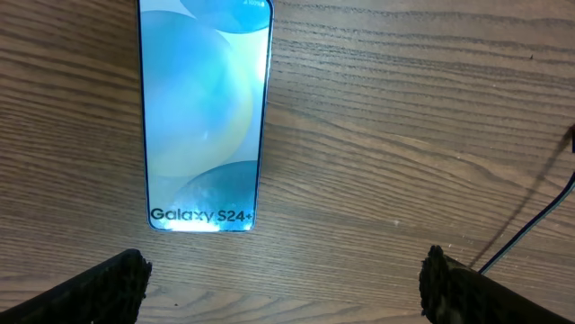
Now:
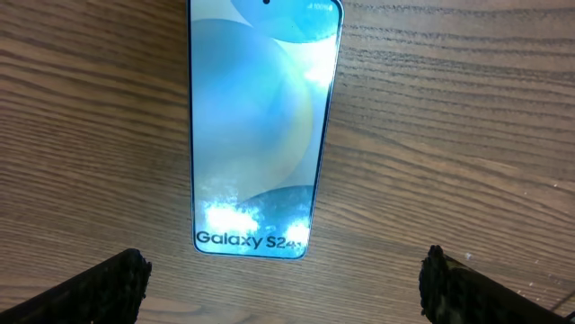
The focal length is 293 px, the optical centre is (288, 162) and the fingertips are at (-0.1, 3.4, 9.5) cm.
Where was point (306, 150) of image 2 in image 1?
[248, 129]
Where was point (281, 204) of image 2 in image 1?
[229, 179]
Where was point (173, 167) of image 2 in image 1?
[127, 148]
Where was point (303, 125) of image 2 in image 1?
[244, 107]
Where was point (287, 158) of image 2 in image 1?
[231, 137]
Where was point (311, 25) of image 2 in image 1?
[247, 19]
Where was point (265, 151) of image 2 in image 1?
[211, 130]
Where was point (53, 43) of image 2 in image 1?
[4, 29]
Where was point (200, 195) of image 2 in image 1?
[154, 173]
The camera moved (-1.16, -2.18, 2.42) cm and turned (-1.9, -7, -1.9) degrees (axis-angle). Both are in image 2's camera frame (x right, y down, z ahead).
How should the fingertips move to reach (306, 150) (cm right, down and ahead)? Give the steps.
In image 1: (248, 129)
Lens distortion: small
With the camera's turn undone = (248, 129) rotated by (1.9, 7, 1.9) degrees = (285, 119)
Disparity in y = 119 - 150 = -31 px
Pixels from centre = 119 - 162 = -43 px
Depth = (focal length * move down - pixels from centre * move ahead) / disparity = (293 * (-2.18) - (-43) * 2.42) / (-31) = (-638.74 - (-104.06)) / (-31) = -534.68 / (-31) = 17.2 cm
Right of the camera = (x - centre x) * depth / focal length = (306 - 288) * 17.2 / 293 = 1.1 cm
Down from the camera = (y - centre y) * depth / focal length = (150 - 162) * 17.2 / 293 = -0.7 cm
Offset = (right, down, depth) - fingertips = (1.1, -0.7, 17.2) - (-0.1, 3.4, 9.5) = (1.2, -4.1, 7.7) cm
Would the fingertips close on that exact spot? no
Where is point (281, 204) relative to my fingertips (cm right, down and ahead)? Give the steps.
In image 1: (229, 179)
Lens distortion: small
With the camera's turn undone = (229, 179) rotated by (1.9, 7, 1.9) degrees = (265, 168)
Disparity in y = 168 - 204 = -36 px
Pixels from centre = 168 - 162 = 6 px
Depth = (focal length * move down - pixels from centre * move ahead) / disparity = (293 * (-2.18) - 6 * 2.42) / (-36) = (-638.74 - 14.52) / (-36) = -653.26 / (-36) = 18.1 cm
Right of the camera = (x - centre x) * depth / focal length = (281 - 288) * 18.1 / 293 = -0.4 cm
Down from the camera = (y - centre y) * depth / focal length = (204 - 162) * 18.1 / 293 = 2.6 cm
Offset = (right, down, depth) - fingertips = (-0.4, 2.6, 18.1) - (-0.1, 3.4, 9.5) = (-0.3, -0.8, 8.6) cm
Would the fingertips close on that exact spot? no
